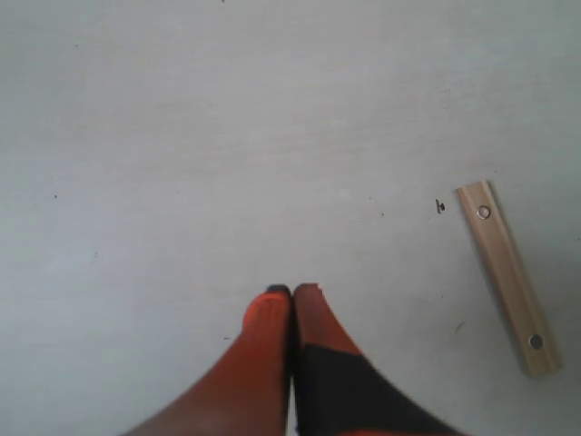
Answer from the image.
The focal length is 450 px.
1. What's the distance to point 52,374 from the camera position? In inches, please. Number only.
9.4
2. how far away is point 534,183 from the camera in this shot
In inches, please. Number only.
10.4
3. How far does the camera sit from point 36,238? In inches, please. Number only.
9.8
4. What depth does the camera see point 300,135 at? In inches, please. Number only.
10.4
5. Please compute the straight-line distance between point 524,113 and point 36,238. In inches, please. Number only.
11.4
